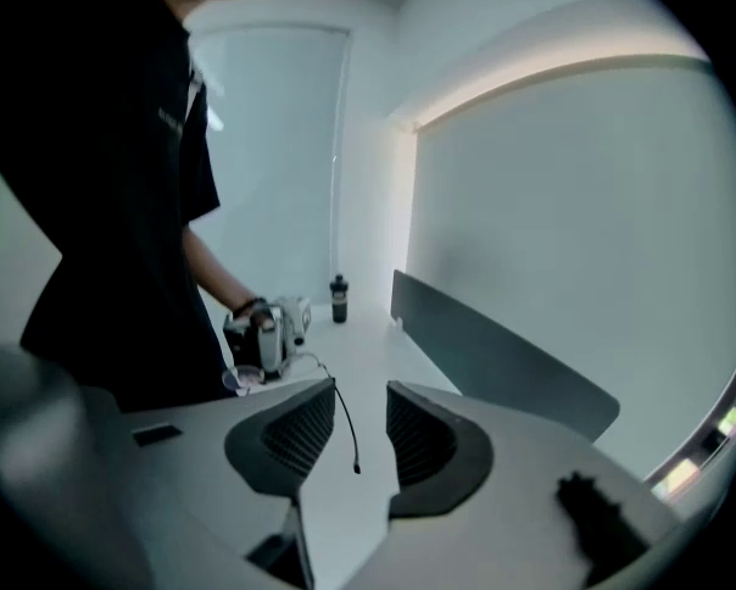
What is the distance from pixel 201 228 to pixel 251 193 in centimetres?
31.7

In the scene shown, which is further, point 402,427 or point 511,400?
point 511,400

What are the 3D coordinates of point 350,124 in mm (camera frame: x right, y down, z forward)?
(-80, -820, 682)

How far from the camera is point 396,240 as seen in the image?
975 mm

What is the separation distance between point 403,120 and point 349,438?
126.8 centimetres

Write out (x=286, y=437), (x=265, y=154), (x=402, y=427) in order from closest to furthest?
1. (x=286, y=437)
2. (x=402, y=427)
3. (x=265, y=154)

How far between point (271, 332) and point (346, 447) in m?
0.308

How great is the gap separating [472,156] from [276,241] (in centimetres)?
93.1

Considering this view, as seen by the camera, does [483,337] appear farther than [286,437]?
Yes

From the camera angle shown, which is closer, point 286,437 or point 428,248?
point 286,437

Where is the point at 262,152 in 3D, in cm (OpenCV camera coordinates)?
(-48.8, -65.9, 64.0)

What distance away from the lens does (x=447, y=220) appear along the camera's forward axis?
0.695 meters

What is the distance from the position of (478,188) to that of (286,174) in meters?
0.817

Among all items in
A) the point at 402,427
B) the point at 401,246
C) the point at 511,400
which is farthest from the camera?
the point at 401,246

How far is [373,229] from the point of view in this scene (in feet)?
3.034

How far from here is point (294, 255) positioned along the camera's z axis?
879 mm

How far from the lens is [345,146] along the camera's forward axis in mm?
726

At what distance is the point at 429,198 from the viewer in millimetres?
782

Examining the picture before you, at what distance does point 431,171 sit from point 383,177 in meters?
0.244

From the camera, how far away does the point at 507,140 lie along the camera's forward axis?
0.380 meters

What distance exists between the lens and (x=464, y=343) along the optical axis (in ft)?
1.455

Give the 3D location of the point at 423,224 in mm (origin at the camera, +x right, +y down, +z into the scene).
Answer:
(277, -346, 853)

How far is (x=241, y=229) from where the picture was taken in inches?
29.68
